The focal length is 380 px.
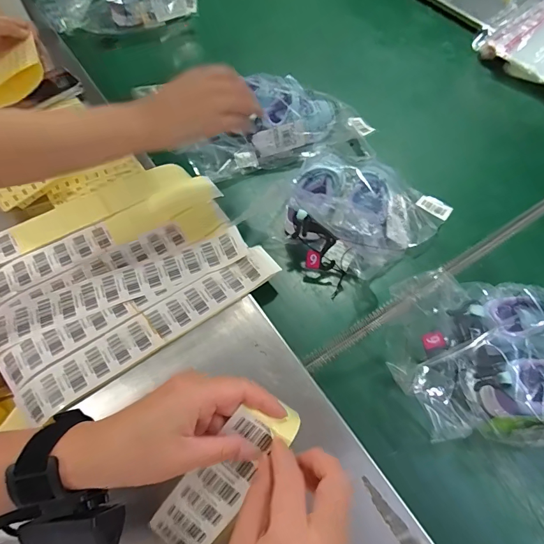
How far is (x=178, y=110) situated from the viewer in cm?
44.7

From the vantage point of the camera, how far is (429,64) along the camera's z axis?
2.551 ft

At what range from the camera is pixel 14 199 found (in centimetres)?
53.8

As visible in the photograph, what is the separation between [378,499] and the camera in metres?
0.350

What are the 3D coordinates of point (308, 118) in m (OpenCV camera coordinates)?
(0.061, -0.244, 0.618)

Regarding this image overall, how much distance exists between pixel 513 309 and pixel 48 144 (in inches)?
20.79

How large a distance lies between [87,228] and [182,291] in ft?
0.554

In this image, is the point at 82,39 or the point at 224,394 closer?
the point at 224,394

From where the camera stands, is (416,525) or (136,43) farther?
(136,43)

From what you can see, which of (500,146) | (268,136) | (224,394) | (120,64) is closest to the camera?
(224,394)

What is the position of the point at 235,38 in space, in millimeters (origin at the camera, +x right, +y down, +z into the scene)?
(-108, -706, 1199)

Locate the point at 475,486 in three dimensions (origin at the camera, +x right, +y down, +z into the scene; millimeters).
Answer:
(216, 227, 376)

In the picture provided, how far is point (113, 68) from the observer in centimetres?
91.7

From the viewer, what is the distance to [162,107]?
441mm

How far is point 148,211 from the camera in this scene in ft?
1.771

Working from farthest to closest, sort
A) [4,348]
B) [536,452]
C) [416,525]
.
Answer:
[4,348] > [536,452] > [416,525]

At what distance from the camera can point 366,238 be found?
1.628 ft

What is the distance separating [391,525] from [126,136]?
0.482 m

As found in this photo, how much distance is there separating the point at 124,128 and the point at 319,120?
1.056ft

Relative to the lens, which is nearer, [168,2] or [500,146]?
[500,146]

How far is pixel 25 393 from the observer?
0.416 metres

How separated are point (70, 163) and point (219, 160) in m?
0.257

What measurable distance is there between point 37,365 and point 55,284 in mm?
103
